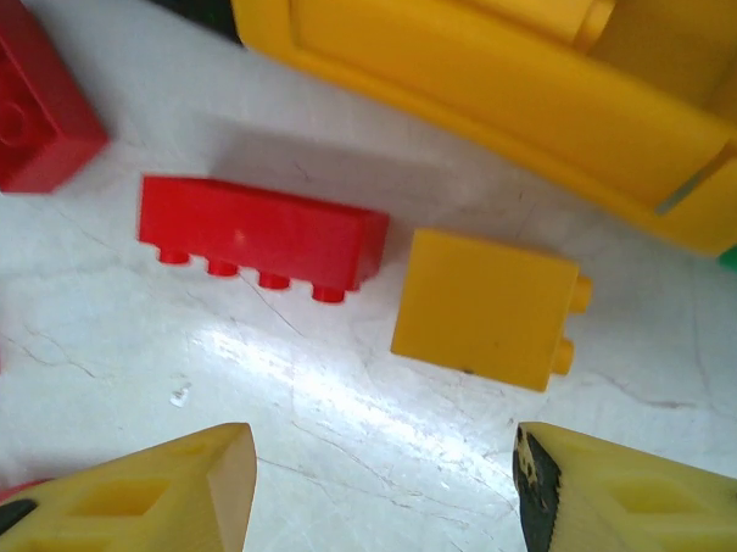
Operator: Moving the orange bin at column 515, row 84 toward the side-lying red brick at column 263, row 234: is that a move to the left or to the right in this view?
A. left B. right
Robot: A.
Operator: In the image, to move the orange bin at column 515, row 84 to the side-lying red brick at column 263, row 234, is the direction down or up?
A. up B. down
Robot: B.
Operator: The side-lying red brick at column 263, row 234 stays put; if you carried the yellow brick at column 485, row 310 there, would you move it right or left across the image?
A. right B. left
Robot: B.
